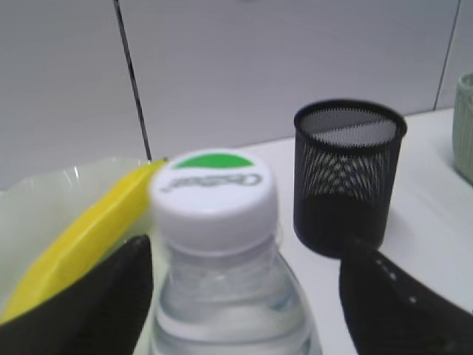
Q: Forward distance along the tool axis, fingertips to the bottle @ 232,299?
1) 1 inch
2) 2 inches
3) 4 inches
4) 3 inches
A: 3)
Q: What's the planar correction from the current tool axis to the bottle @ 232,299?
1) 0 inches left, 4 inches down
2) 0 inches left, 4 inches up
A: 1)
